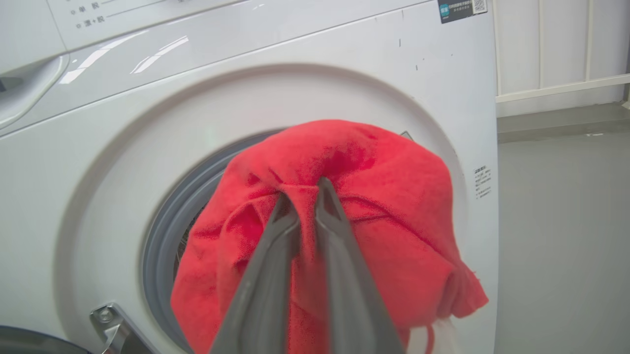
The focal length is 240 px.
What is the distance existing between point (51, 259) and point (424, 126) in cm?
41.4

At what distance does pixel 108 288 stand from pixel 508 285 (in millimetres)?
920

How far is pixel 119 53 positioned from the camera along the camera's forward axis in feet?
0.63

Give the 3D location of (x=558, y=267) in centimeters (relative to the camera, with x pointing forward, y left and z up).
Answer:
(67.0, -71.6, -28.1)

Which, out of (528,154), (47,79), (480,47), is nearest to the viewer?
(47,79)

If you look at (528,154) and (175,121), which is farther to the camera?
(528,154)

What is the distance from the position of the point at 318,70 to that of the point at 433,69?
0.13m

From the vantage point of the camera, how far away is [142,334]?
284 mm

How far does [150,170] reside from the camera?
0.23 meters

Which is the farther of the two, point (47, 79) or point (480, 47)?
point (480, 47)

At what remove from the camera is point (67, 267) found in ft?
0.75

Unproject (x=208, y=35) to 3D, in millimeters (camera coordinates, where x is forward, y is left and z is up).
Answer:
(204, 89, 116)

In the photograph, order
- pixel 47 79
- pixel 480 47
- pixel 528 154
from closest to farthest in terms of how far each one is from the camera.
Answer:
pixel 47 79
pixel 480 47
pixel 528 154

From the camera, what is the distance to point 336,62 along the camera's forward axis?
23.4 cm

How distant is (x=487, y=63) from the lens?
10.83 inches

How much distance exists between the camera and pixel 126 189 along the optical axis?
234mm

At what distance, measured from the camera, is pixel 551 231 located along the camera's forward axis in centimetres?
78.6

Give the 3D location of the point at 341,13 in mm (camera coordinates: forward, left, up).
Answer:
(224, -27, 148)

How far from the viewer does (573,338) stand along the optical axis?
20.04 inches

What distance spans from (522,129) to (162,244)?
1838 mm

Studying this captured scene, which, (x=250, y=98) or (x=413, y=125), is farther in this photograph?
(x=413, y=125)

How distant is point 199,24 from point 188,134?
0.321ft

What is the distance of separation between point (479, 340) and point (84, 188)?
2.212 ft
